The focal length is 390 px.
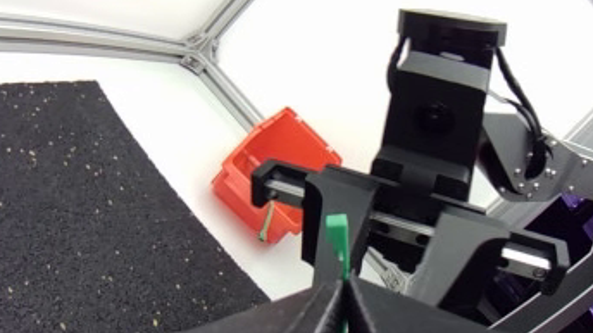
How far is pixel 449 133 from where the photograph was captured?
0.170m

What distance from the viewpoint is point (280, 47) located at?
0.825 meters

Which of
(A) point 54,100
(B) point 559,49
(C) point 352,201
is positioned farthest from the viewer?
(B) point 559,49

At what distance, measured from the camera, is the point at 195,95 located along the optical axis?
77.7 cm

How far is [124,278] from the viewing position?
337 millimetres

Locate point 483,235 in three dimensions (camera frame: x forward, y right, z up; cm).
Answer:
(14.3, 7.5, -2.8)

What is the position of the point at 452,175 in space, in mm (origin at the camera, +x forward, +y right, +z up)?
(170, 71, -4)

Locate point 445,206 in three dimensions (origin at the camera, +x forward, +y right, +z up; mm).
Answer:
(166, 67, -18)

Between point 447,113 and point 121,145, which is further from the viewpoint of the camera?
point 121,145

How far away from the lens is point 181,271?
1.309 feet

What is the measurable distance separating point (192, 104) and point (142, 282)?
1.502 ft

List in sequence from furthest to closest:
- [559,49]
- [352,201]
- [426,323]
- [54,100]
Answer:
[559,49]
[54,100]
[352,201]
[426,323]

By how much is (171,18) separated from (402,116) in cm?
70.6

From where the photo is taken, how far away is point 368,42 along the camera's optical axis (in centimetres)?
76.3

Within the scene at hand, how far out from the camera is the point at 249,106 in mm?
849

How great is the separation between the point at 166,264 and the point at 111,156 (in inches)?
6.12

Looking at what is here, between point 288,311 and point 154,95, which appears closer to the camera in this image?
point 288,311

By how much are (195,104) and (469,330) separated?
749mm

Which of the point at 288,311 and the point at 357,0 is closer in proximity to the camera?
the point at 288,311

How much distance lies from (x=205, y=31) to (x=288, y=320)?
34.15 inches

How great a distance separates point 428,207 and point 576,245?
2317mm

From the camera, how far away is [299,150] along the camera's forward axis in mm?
716

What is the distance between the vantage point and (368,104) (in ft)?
2.572
